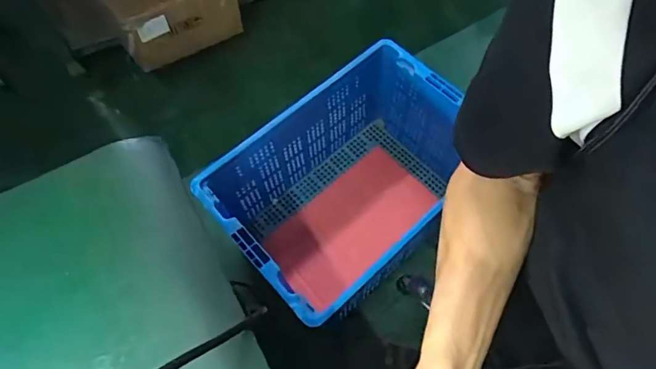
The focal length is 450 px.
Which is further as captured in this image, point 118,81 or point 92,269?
point 118,81

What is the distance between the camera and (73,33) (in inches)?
60.28

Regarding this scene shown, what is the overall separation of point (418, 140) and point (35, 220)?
3.103 feet

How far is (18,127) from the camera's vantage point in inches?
59.01

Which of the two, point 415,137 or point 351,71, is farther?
point 415,137

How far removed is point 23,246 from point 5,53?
50.00 inches

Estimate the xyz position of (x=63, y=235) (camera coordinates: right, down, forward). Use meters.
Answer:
(-0.242, 0.047, 0.410)

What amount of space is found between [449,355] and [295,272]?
0.89m

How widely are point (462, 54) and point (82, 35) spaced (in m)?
1.29

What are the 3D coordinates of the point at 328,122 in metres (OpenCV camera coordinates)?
(0.002, -0.158, 1.141)

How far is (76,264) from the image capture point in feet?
1.32

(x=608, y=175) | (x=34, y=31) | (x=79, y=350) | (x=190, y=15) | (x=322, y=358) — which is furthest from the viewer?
(x=34, y=31)

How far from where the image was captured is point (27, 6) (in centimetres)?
135.0

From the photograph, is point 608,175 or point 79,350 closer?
point 608,175

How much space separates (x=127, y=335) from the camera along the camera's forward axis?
1.217ft

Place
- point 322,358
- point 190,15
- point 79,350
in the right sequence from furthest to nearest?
point 190,15
point 322,358
point 79,350

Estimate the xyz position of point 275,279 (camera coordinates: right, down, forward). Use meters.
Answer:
(-0.097, 0.176, 0.827)

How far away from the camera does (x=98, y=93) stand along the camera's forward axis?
57.60 inches

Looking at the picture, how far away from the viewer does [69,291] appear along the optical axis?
0.39 m

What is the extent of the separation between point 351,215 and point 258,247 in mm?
468

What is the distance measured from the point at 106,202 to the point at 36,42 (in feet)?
4.06

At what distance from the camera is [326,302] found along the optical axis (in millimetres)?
1160

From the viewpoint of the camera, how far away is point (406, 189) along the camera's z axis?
1253 millimetres
